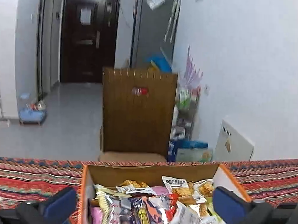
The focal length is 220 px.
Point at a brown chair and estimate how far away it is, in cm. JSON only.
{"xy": [138, 114], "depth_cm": 115.7}
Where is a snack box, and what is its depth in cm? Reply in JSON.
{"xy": [87, 183], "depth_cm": 42.7}
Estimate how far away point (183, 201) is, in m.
0.443
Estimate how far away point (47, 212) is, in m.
0.099
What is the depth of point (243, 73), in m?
1.305
